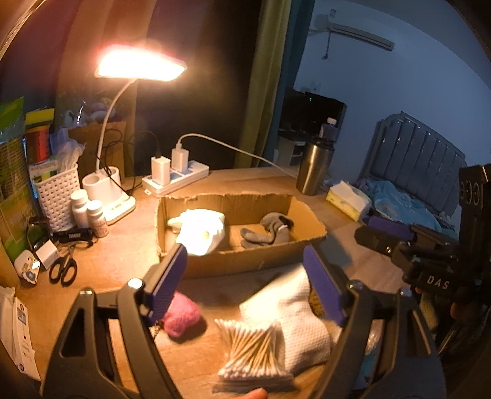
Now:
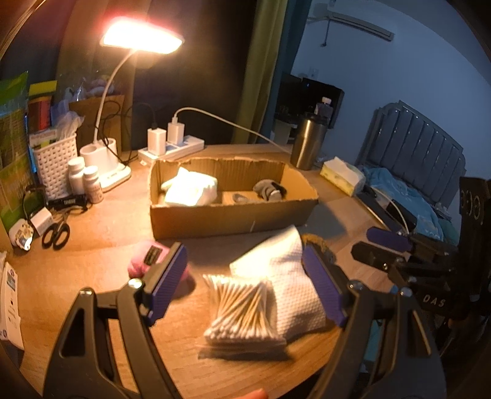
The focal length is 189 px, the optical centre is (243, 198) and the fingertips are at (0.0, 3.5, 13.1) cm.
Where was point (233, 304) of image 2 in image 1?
[245, 347]
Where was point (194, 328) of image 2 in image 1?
[208, 366]
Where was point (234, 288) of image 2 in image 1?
[246, 333]
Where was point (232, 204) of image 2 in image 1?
[241, 250]
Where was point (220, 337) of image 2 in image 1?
[233, 376]
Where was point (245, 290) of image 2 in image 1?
[256, 334]
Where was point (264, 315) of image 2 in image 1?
[274, 355]
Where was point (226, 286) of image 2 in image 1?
[238, 331]
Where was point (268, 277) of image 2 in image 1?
[277, 319]
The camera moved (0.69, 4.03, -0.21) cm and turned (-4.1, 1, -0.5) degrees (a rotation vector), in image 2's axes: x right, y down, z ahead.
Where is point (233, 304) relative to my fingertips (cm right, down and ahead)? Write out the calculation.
Match in image 1: (245, 347)
Lens distortion: too large to triangulate
Estimated depth ~ 16.3 cm
Right of the camera ~ -1.0 cm
Down from the camera ~ 10.3 cm
From the fingertips = (right, down, depth) - fingertips = (-1.0, 10.3, 16.3) - (0.0, 3.5, 13.1) = (-1.0, 6.8, 3.2) cm
Between the fingers? no
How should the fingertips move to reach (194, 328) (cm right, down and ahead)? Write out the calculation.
Match in image 1: (208, 366)
Lens distortion: too large to triangulate
Estimated depth ~ 15.8 cm
Right of the camera ~ -5.1 cm
Down from the camera ~ 13.6 cm
From the fingertips = (right, down, depth) - fingertips = (-5.1, 13.6, 15.8) - (0.0, 3.5, 13.1) = (-5.1, 10.1, 2.7) cm
Between the fingers? no
